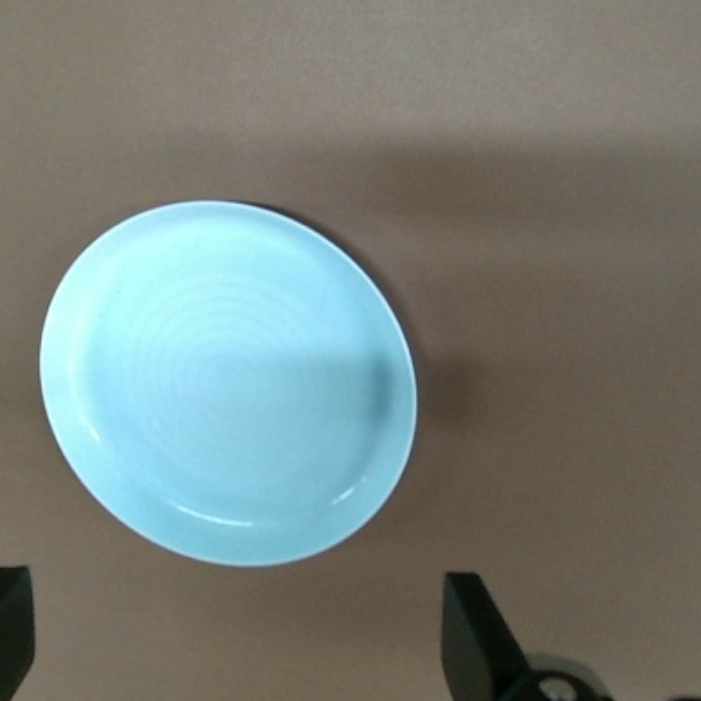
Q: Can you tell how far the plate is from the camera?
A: 34.3 centimetres
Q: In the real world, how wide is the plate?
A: 18.6 centimetres
